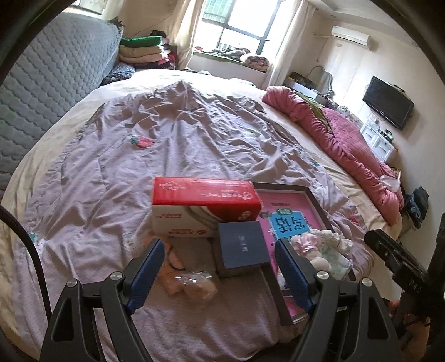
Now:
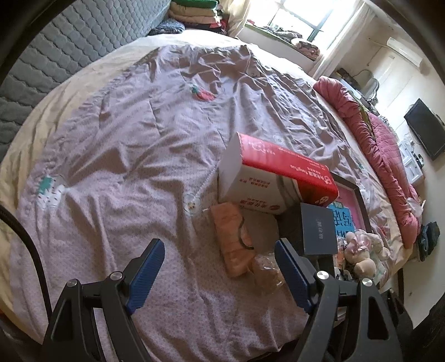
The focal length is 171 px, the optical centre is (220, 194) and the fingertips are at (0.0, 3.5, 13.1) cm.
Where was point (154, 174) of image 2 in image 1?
[103, 222]
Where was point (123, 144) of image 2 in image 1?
[80, 202]
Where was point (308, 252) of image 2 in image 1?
[229, 266]
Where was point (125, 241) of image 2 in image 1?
[87, 274]
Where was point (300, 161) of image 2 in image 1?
[213, 187]
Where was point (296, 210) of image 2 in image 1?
[217, 230]
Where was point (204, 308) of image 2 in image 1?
[149, 320]
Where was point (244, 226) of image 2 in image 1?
[173, 253]
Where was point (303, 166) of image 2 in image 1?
[216, 190]
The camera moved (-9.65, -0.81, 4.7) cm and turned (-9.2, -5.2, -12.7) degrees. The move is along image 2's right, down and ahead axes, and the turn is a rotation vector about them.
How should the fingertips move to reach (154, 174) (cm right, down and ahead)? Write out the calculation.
Match in image 1: (103, 222)
Lens distortion: too large to triangulate
Depth by eye ≈ 22.7 cm
Right of the camera ≈ -9.3 cm
Down from the camera ≈ -2.9 cm
Offset = (right, down, depth) - fingertips = (-9.3, -2.9, 22.7) - (0.0, 3.5, 13.1) = (-9.3, -6.4, 9.6) cm
Would the fingertips close on that exact spot? no
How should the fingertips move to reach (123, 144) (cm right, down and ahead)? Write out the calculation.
Match in image 1: (80, 202)
Lens distortion: too large to triangulate
Depth by eye ≈ 22.5 cm
Right of the camera ≈ -15.0 cm
Down from the camera ≈ -7.7 cm
Offset = (right, down, depth) - fingertips = (-15.0, -7.7, 22.5) - (0.0, 3.5, 13.1) = (-15.0, -11.2, 9.4) cm
Would the fingertips close on that exact spot? no
